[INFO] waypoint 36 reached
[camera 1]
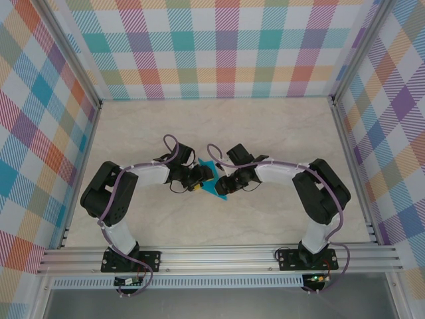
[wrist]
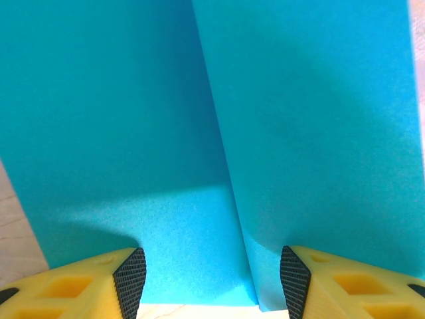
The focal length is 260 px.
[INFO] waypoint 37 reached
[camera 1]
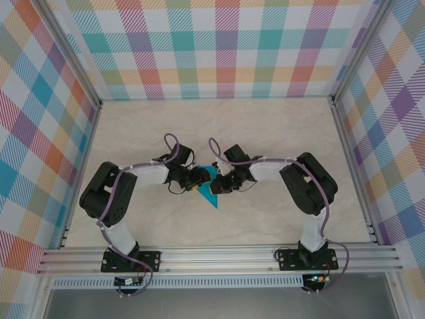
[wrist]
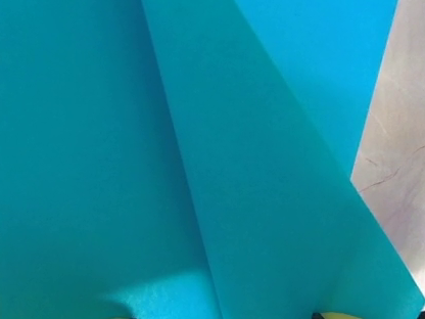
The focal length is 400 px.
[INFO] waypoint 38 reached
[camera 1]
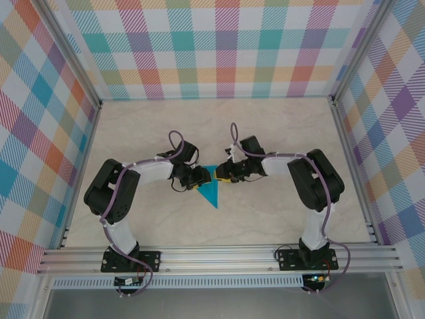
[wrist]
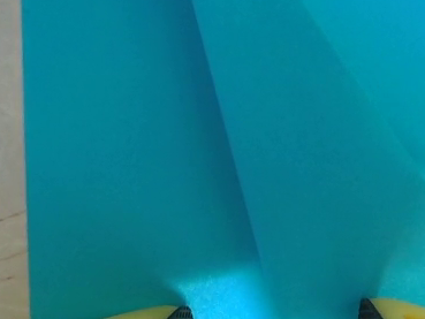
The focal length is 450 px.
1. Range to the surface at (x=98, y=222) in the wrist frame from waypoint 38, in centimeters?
From where the picture was taken, the surface at (x=98, y=222) in the wrist frame from waypoint 38 is about 7.7 cm away.
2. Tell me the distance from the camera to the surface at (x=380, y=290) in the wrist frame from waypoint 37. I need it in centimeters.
The surface at (x=380, y=290) in the wrist frame from waypoint 37 sits 9.5 cm from the camera.
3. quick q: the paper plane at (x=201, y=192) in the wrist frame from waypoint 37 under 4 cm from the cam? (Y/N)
N
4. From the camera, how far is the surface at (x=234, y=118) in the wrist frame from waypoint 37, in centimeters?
The surface at (x=234, y=118) in the wrist frame from waypoint 37 sits 7.9 cm from the camera.
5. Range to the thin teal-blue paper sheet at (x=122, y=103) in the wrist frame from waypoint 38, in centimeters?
The thin teal-blue paper sheet at (x=122, y=103) in the wrist frame from waypoint 38 has a depth from the camera of 7.1 cm.
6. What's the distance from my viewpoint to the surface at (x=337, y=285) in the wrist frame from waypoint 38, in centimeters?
The distance between the lens and the surface at (x=337, y=285) in the wrist frame from waypoint 38 is 9.6 cm.
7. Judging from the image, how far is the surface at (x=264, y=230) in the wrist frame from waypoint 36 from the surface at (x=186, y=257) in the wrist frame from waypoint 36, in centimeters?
Between the surface at (x=264, y=230) in the wrist frame from waypoint 36 and the surface at (x=186, y=257) in the wrist frame from waypoint 36, the distance is 3.6 cm.
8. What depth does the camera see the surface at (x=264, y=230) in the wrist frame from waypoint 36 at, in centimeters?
The distance from the camera to the surface at (x=264, y=230) in the wrist frame from waypoint 36 is 9.9 cm.
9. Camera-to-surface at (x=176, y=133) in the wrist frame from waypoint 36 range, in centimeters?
As far as I can tell, the surface at (x=176, y=133) in the wrist frame from waypoint 36 is 8.6 cm from the camera.
